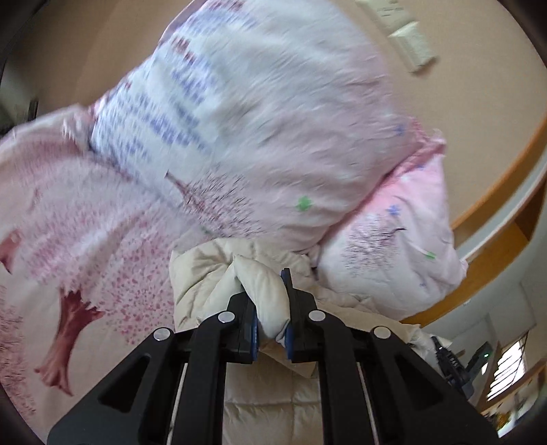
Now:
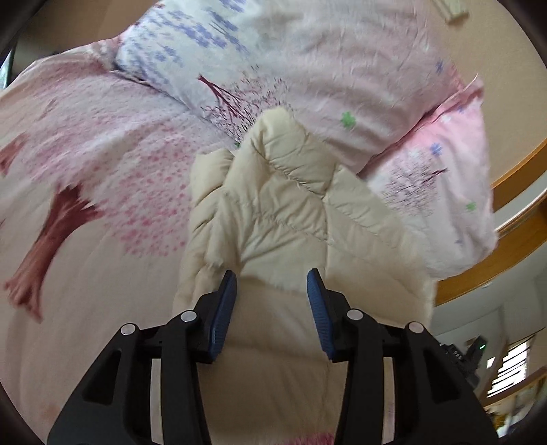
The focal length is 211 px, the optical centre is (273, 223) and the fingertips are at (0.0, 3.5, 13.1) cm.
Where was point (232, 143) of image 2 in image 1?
[200, 229]
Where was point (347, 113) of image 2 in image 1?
[304, 197]
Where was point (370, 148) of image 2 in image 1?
[327, 222]
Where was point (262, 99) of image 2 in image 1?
[224, 196]
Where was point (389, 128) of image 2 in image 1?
[345, 200]
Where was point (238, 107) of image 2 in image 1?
[203, 203]
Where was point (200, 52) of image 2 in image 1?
[166, 149]
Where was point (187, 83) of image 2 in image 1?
[156, 178]
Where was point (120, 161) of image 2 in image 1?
[108, 263]
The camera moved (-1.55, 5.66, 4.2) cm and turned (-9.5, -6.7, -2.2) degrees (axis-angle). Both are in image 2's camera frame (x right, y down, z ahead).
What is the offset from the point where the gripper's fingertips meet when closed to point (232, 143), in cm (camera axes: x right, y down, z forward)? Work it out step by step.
Match in image 1: (200, 229)
Lens distortion: too large to triangulate
Depth by eye ~ 23.1 cm
Right of the camera ~ -4.8 cm
Down from the camera ~ -9.4 cm
From the fingertips = (right, down, depth) - fingertips = (-4.8, -9.4, 23.1) - (0.0, 3.5, 13.1) = (-4.8, -12.9, 10.0) cm
Between the fingers? no
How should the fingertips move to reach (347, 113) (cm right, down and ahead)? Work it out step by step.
Match in image 1: (304, 197)
Lens distortion: too large to triangulate
Depth by eye ~ 21.6 cm
Right of the camera ~ 9.0 cm
Down from the camera ~ -13.2 cm
From the fingertips = (right, down, depth) - fingertips = (9.0, -13.2, 21.6) - (0.0, 3.5, 13.1) = (9.0, -16.7, 8.5) cm
Between the fingers? no
